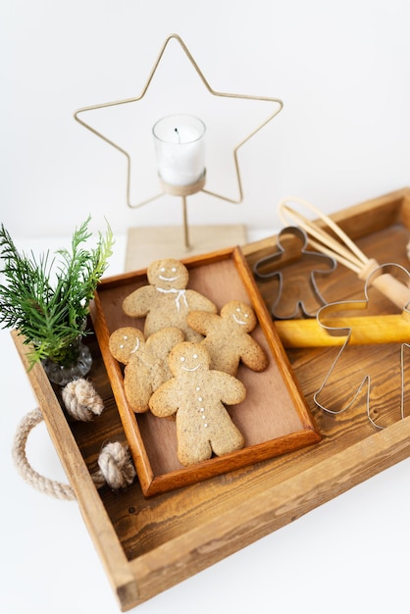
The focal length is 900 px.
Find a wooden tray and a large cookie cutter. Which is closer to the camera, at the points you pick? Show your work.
Wooden tray: pixel (254, 416), depth ≈ 82.4 cm
Large cookie cutter: pixel (286, 283), depth ≈ 97.7 cm
Compare the depths: 82.4 < 97.7
Closer: wooden tray
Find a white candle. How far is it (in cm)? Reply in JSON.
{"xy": [179, 149], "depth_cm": 89.4}
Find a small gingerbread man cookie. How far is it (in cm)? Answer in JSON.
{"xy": [199, 404], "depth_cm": 80.9}
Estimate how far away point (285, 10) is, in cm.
89.2
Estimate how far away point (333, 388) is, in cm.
88.0
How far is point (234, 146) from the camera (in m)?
0.993
